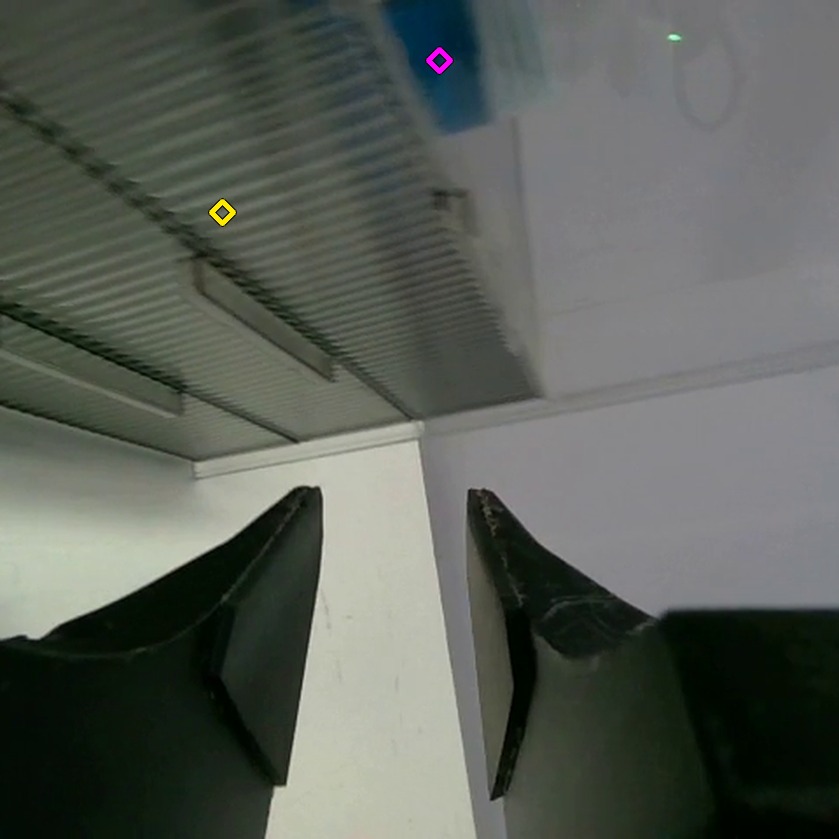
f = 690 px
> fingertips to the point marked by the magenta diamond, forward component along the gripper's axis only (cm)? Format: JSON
{"value_cm": 14.1}
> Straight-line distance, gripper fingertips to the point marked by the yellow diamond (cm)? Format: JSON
{"value_cm": 6.8}
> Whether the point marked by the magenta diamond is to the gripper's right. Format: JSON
{"value": true}
